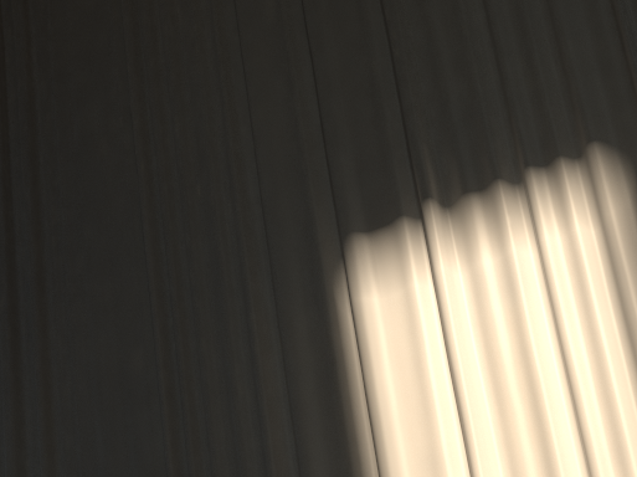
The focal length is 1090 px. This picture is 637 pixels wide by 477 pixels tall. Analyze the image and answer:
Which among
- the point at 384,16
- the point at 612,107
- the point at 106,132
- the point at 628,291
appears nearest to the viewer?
the point at 628,291

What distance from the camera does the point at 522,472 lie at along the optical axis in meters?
6.11

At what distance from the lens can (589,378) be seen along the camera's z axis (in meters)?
6.10

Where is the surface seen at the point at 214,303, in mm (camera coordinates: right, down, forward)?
(-725, 449, 7600)

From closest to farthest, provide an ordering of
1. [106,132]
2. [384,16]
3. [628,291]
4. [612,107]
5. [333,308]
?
[628,291] < [612,107] < [333,308] < [384,16] < [106,132]

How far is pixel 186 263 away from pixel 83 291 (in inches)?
37.0

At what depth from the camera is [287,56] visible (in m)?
7.90

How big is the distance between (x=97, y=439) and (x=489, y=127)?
3456mm

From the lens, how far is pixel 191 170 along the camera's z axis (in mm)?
8066

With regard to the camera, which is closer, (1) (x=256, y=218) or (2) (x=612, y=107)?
(2) (x=612, y=107)

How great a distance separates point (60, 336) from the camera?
323 inches

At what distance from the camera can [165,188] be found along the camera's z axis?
26.5 feet

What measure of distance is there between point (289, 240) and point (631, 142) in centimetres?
225

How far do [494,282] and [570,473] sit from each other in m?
1.24

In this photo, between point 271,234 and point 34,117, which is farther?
point 34,117

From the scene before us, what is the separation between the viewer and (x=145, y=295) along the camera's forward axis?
794 centimetres

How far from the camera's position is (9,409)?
322 inches

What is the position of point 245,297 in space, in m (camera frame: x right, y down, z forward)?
(-0.50, 0.40, 7.42)

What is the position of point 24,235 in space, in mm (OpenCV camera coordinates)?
(-2362, -29, 8790)

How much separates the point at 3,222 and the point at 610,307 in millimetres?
4956

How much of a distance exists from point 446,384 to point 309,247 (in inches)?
54.6

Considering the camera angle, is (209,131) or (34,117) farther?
(34,117)

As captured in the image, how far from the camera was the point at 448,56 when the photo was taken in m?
7.26
